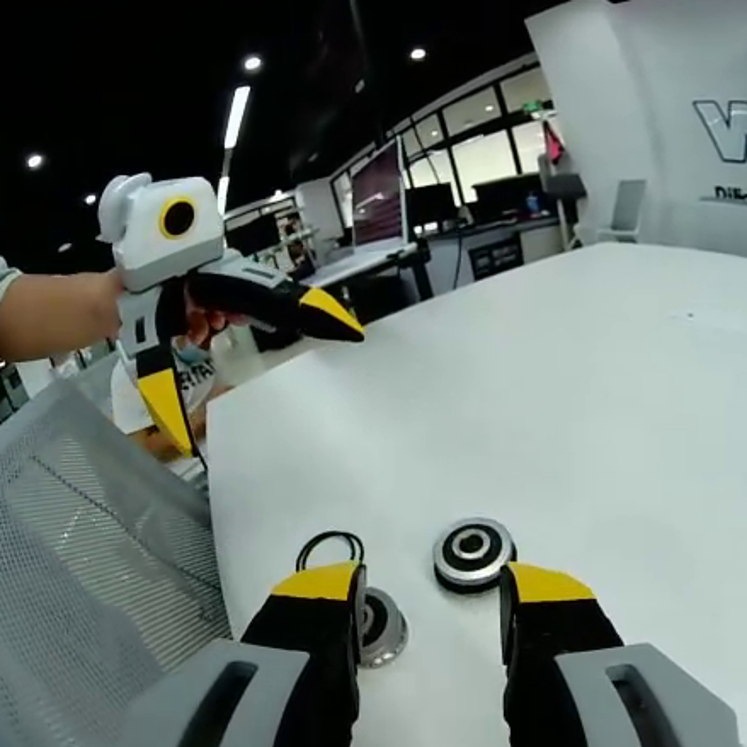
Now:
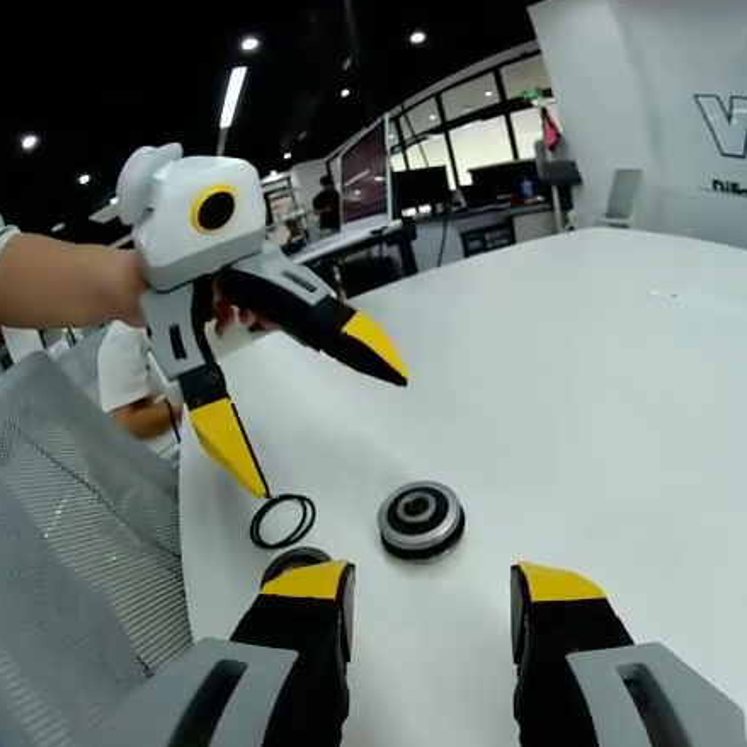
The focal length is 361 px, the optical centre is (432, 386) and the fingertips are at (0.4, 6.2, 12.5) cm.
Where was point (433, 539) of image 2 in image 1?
[488, 575]
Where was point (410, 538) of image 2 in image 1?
[466, 574]
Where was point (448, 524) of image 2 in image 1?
[503, 560]
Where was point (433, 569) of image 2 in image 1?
[487, 602]
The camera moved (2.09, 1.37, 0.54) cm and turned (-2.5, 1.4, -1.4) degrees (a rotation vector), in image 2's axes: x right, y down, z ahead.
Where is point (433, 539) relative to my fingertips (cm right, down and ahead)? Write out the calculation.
In image 1: (488, 575)
Lens distortion: too large to triangulate
Depth by eye ≈ 15.6 cm
Right of the camera ≈ 0.0 cm
Down from the camera ≈ 7.1 cm
From the fingertips = (right, down, depth) - fingertips = (0.0, 7.1, 15.6) - (0.4, 6.2, 12.5) = (-0.4, 0.9, 3.1) cm
If I closed now, would that point be between the fingertips? no
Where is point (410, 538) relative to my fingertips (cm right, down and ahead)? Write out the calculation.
In image 1: (466, 574)
Lens distortion: too large to triangulate
Depth by eye ≈ 15.8 cm
Right of the camera ≈ -1.0 cm
Down from the camera ≈ 7.1 cm
From the fingertips = (right, down, depth) - fingertips = (-1.0, 7.1, 15.8) - (0.4, 6.2, 12.5) = (-1.4, 0.9, 3.3) cm
If I closed now, would that point be between the fingertips? no
